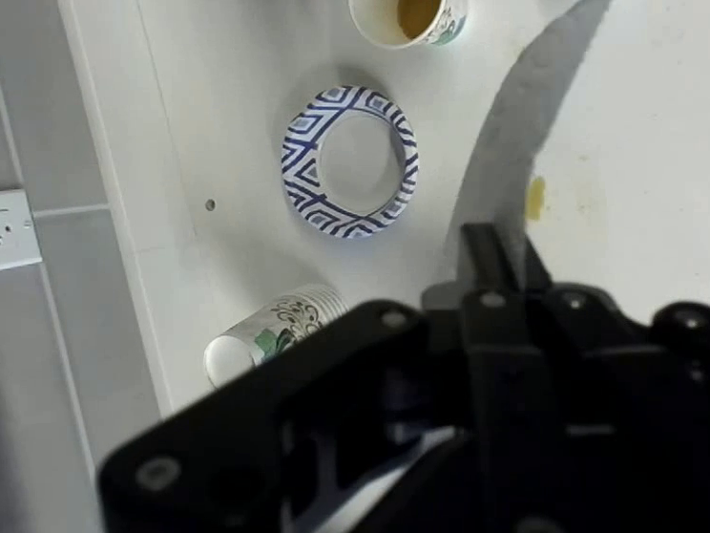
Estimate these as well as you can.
Ignore everything else; how wide is the patterned bowl at (350,162)?
14.6cm
Estimate how far from the lens the patterned bowl at (350,162) is.
72.4cm
